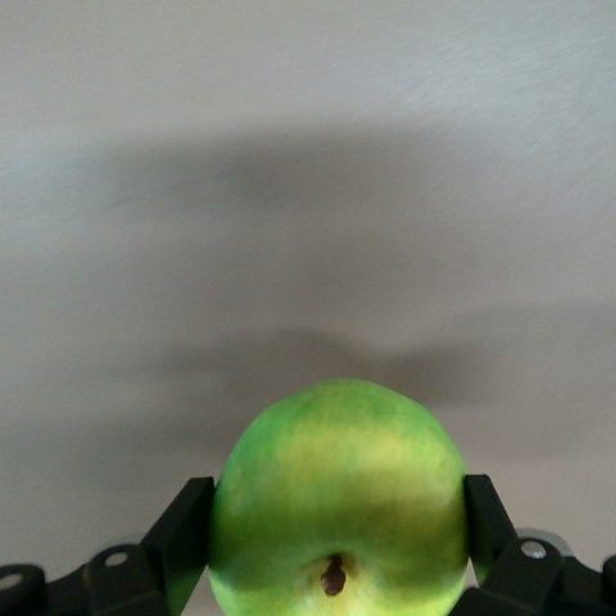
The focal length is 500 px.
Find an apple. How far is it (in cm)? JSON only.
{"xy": [339, 513], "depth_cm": 12.7}
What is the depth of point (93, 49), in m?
0.190
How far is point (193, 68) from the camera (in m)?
0.191
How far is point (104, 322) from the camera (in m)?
0.229
